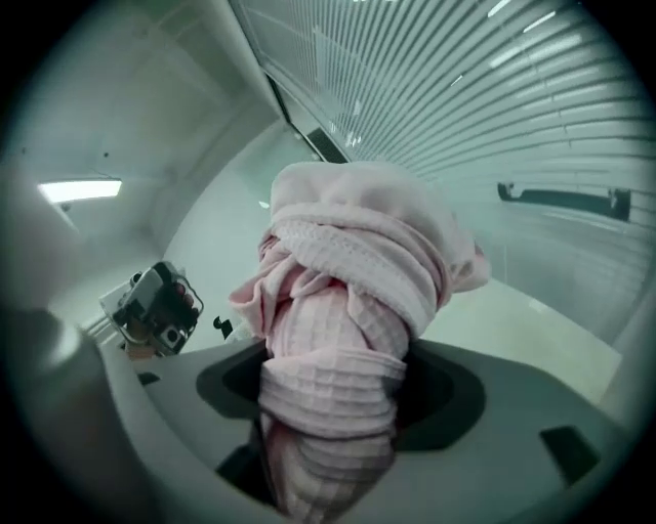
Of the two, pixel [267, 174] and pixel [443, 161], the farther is pixel [267, 174].
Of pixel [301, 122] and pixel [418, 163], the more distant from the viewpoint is pixel [301, 122].
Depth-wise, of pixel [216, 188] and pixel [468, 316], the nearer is pixel [468, 316].
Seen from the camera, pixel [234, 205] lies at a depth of 179 centimeters.
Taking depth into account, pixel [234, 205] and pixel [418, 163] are 211 centimeters apart.
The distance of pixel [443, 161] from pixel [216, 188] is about 241 centimeters.
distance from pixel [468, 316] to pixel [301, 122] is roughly 231 centimeters
